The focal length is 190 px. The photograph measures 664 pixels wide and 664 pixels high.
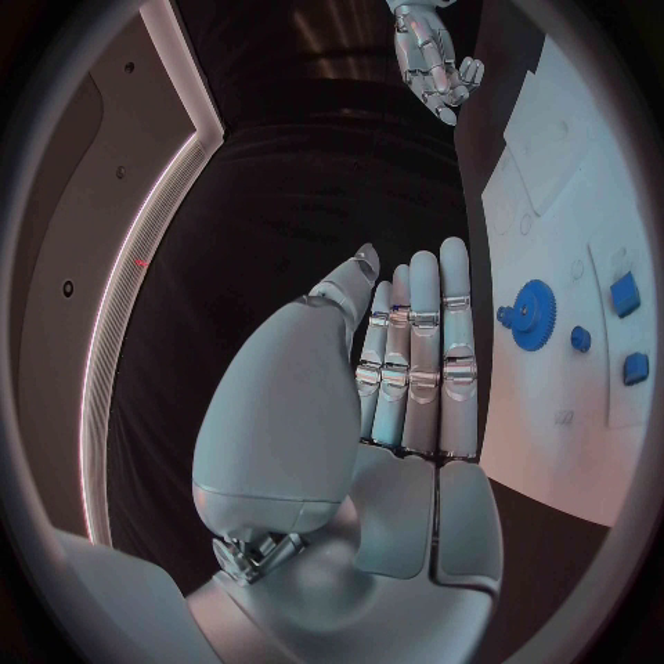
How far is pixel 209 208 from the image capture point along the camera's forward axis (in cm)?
83.8

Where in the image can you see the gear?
(531,306)

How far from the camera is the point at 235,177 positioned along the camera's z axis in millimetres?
858

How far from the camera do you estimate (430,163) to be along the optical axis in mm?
742

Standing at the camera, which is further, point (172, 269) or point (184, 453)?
point (172, 269)

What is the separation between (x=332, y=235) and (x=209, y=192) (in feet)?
2.797

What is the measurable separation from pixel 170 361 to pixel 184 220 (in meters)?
0.701

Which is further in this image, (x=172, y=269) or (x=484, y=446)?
(x=172, y=269)

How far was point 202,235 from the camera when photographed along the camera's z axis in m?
0.801

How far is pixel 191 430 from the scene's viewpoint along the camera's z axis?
60.7 centimetres

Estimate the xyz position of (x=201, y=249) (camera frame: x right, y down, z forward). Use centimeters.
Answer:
(-68.1, -34.1, 78.3)

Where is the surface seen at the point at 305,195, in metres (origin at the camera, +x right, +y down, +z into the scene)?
(-0.135, -0.498, 0.762)

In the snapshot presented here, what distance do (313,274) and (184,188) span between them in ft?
3.754

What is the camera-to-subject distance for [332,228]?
0.712 m

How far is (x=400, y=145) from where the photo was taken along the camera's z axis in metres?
0.779

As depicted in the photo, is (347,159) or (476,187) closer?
(476,187)

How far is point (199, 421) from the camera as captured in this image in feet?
2.005

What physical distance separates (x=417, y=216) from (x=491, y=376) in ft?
2.174
